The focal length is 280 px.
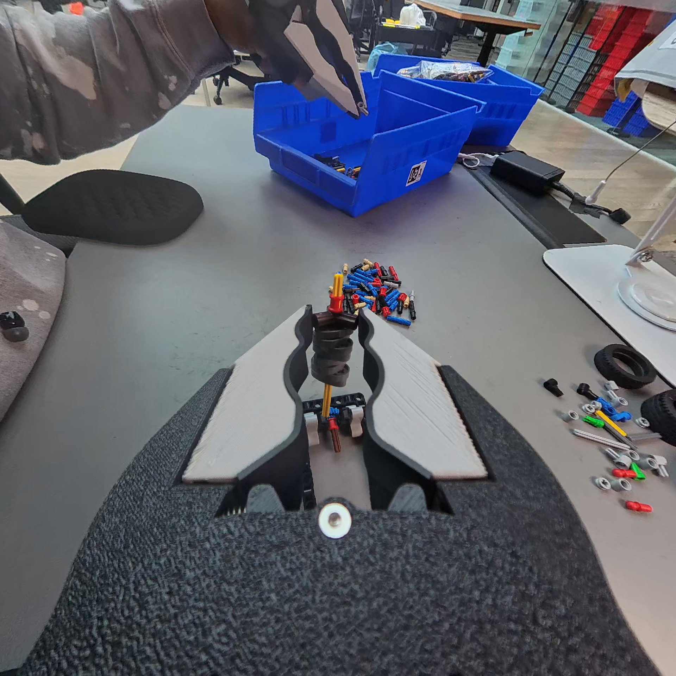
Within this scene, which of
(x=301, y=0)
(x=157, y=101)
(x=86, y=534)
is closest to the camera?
(x=86, y=534)

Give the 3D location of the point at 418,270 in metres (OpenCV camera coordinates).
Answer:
(0.095, -0.081, 0.337)

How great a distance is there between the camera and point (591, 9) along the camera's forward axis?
11.508ft

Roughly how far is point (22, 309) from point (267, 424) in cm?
26.3

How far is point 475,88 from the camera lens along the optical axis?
0.53 metres

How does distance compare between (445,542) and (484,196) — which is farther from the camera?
(484,196)

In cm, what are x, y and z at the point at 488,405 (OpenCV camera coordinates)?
(4.3, 1.9, 8.1)

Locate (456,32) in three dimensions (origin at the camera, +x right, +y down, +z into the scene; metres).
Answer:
(1.033, -2.671, 2.480)

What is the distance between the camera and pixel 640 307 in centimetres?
31.8

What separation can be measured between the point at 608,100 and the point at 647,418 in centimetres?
568.3

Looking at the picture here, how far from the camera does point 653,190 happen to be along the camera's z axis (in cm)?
240.4

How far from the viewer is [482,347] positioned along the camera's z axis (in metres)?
0.27

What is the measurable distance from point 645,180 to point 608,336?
11.815 feet

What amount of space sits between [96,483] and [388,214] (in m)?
0.42

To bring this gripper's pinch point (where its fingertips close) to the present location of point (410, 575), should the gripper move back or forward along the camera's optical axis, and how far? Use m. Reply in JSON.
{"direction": "back", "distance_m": 0.108}

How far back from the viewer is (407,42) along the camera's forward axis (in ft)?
6.48

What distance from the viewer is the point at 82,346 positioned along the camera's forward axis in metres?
0.23

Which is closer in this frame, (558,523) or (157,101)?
(558,523)

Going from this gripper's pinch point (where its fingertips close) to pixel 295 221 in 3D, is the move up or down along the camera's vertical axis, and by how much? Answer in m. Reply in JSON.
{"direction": "up", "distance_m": 0.140}

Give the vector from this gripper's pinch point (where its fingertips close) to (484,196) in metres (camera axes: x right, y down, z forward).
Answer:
(0.245, -0.221, 0.320)

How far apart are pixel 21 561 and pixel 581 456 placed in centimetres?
36.1

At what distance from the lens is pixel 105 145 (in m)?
0.36

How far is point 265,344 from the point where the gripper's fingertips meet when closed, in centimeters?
5.7

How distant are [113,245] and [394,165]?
0.35 m

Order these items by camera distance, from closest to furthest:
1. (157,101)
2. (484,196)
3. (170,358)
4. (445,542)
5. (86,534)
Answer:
(445,542), (86,534), (170,358), (157,101), (484,196)

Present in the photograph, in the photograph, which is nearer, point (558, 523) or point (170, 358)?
point (558, 523)

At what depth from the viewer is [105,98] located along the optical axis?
31.7cm
